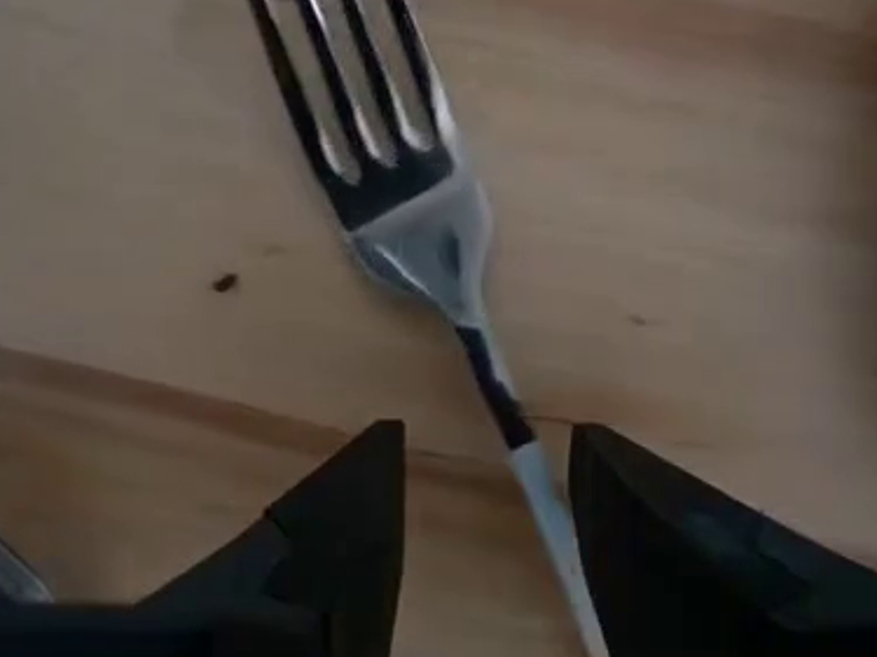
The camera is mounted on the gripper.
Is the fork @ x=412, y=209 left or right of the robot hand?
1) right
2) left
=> 2) left
